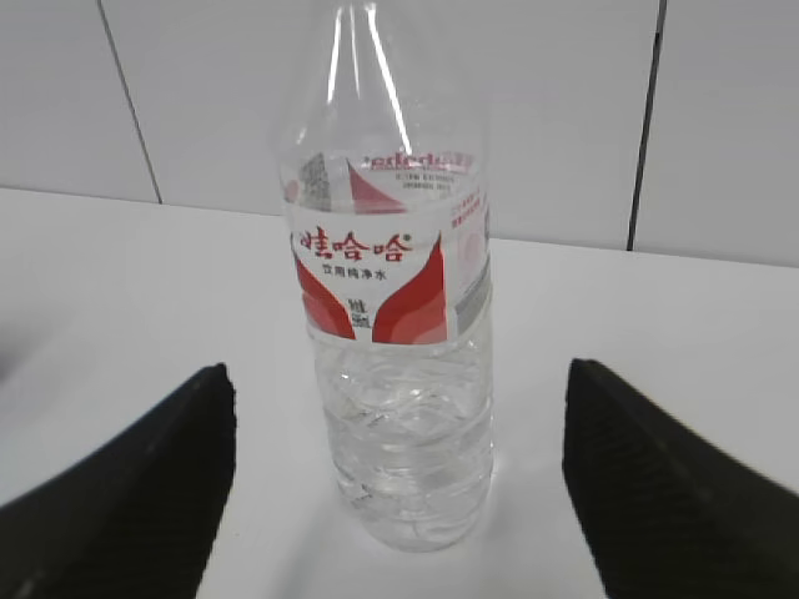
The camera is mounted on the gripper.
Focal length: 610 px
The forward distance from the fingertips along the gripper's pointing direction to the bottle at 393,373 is 6.3cm.
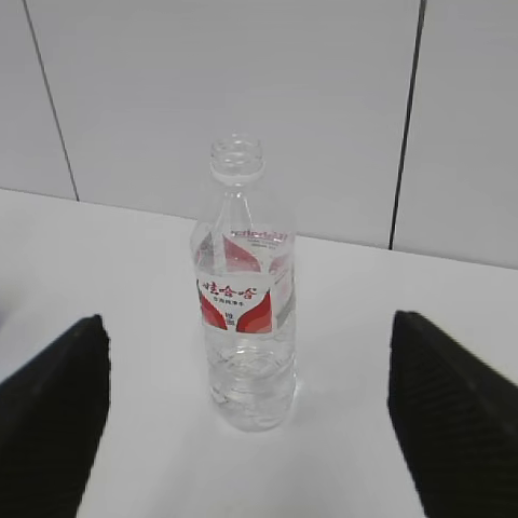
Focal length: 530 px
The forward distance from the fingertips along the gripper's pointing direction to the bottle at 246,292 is 17.4cm.
